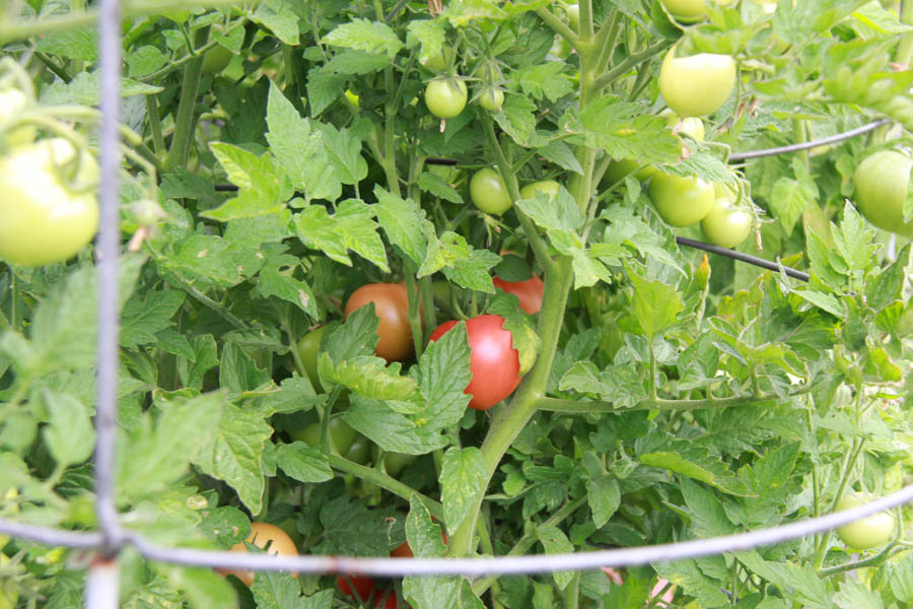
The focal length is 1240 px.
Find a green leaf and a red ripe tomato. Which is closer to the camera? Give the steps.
Green leaf: at (300, 149), depth ≈ 86.4 cm
Red ripe tomato: at (488, 359), depth ≈ 98.3 cm
Compare the depths: 86.4 < 98.3
Answer: green leaf
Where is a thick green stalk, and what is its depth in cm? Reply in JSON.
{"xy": [523, 395], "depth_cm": 103.3}
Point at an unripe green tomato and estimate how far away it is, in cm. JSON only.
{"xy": [696, 82], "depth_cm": 80.9}
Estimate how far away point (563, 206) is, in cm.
96.2
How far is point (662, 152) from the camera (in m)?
0.90
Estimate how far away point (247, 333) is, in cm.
97.4
